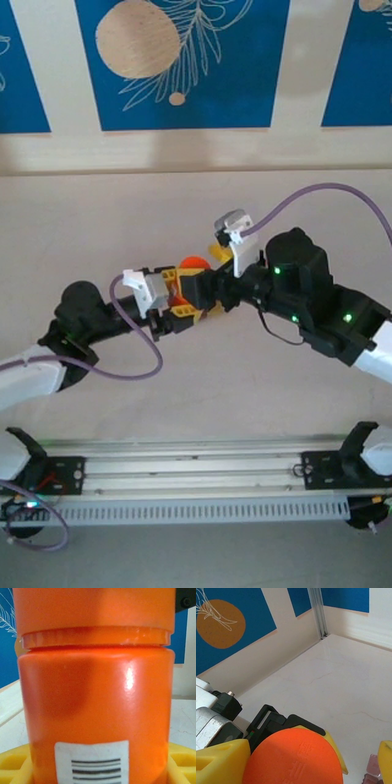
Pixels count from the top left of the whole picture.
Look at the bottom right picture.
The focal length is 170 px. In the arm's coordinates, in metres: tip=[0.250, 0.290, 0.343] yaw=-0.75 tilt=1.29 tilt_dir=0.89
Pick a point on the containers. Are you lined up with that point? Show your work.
Containers: pixel (371, 774)
Where the gripper would land, going straight down: (314, 748)
Offset right in the picture ≈ 0.056 m
Offset up in the picture ≈ 0.088 m, after correcting for the viewing angle (in raw pixels, the point is below the landing spot)
Picture right, in the arm's axes = (cos(yaw), sin(yaw)) = (cos(-0.75), sin(-0.75)) = (0.732, -0.682)
Picture up, in the arm's axes = (-sin(yaw), cos(yaw)) = (0.682, 0.732)
Move = offset right · picture right + offset up · picture up = 0.056 · (0.732, -0.682) + 0.088 · (0.682, 0.732) = (0.101, 0.026) m
New position = tip + move = (0.250, 0.290) + (0.101, 0.026) = (0.351, 0.316) m
Length of the move = √(0.101² + 0.026²) = 0.104 m
Lined up (within 0.02 m)? 0.104 ≥ 0.02, so no
